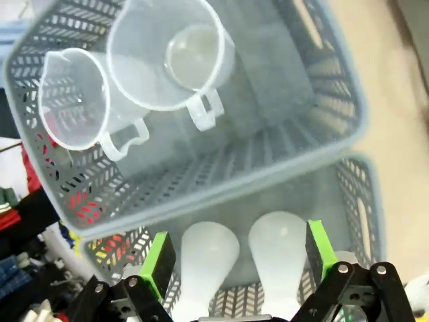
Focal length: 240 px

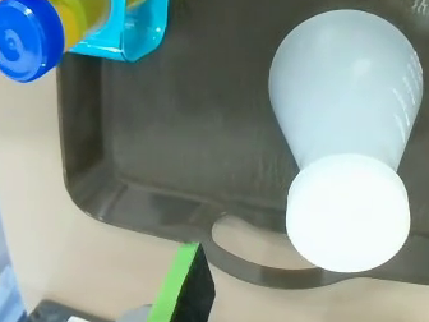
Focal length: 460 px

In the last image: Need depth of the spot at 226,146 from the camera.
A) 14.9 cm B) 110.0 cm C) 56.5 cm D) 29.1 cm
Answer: D
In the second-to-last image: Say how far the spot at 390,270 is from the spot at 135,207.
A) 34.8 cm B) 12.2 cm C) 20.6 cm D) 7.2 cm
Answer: C
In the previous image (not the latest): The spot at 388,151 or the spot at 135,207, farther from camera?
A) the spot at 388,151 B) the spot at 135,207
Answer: A
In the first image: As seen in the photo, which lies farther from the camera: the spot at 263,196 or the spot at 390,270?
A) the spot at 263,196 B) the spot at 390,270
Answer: A
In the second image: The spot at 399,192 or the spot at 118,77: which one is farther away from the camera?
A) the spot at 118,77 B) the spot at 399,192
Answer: A
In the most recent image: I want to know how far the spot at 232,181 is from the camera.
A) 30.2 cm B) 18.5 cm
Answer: A
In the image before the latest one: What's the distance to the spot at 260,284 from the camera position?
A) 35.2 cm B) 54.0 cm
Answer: A
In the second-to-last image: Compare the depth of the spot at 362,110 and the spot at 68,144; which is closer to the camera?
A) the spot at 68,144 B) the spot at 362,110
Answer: B
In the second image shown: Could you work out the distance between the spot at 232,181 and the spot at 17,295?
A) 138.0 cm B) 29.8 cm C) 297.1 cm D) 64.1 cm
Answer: A
